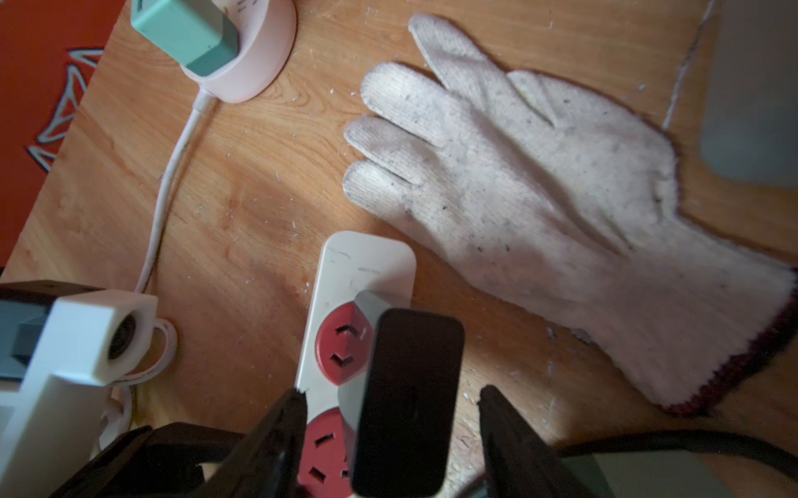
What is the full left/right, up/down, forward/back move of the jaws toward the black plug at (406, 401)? Head 4 mm to the right, 20 mm up and 14 mm back.
